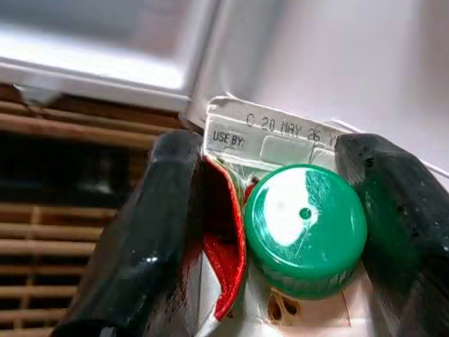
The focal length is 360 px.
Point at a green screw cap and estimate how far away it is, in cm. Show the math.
Location: (304, 230)
Edges: (277, 169), (338, 291)
Span in the image = √((338 − 277)² + (291 − 169)²) = 136 px
Actual span ≈ 2.9 cm
Distance from the camera = focal length × actual span / span in the image = 360 × 2.9 / 136 = 7.7 cm
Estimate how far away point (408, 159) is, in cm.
7.6
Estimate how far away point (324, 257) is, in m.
0.072
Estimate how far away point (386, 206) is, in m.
0.070
